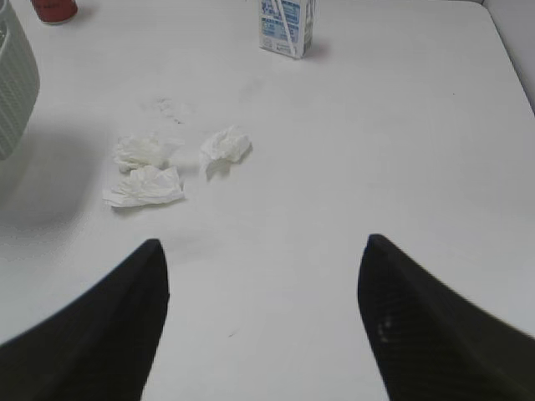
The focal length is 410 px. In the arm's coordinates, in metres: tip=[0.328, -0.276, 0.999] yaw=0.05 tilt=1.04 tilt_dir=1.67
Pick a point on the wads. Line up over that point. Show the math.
Wads: at (144, 188)
Where the gripper would land: (284, 386)
Error right in the picture ≈ -0.121 m
Error up in the picture ≈ 0.164 m
Picture right, in the arm's axes = (cos(yaw), sin(yaw)) = (cos(0.05), sin(0.05)) = (0.999, 0.050)
Picture up, in the arm's axes = (-sin(yaw), cos(yaw)) = (-0.050, 0.999)
Move = error right × picture right + error up × picture up = -0.121 × (0.999, 0.050) + 0.164 × (-0.050, 0.999) = (-0.129, 0.158) m
Goal = tip + move = (0.328, -0.276) + (-0.129, 0.158) = (0.199, -0.118) m
Distance to move = √((-0.129)² + 0.158²) = 0.204 m
Lined up to begin with (within 0.02 m)? 0.204 ≥ 0.02, so no
